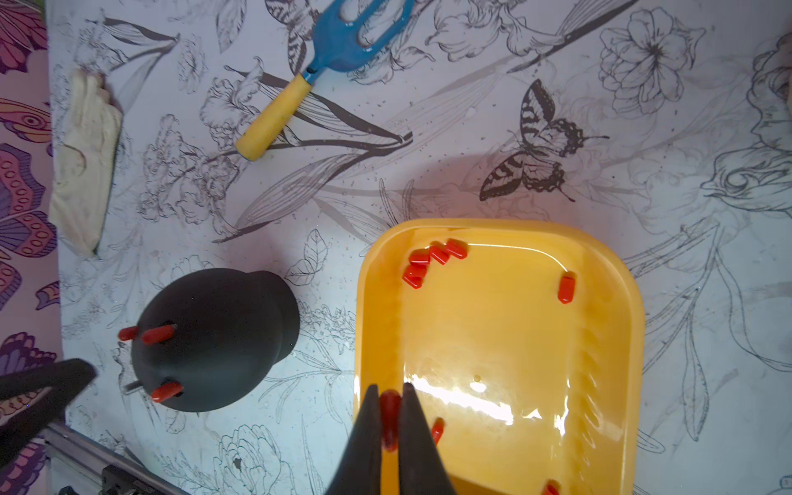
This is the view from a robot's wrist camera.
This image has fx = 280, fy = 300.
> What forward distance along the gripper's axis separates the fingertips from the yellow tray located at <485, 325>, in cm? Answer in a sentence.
The yellow tray located at <485, 325> lies ahead of the gripper tips, along the gripper axis, by 11.7 cm.
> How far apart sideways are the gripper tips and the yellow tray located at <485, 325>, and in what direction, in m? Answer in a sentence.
To line the gripper up with the yellow tray located at <485, 325>, it needs to move 0.079 m to the right.
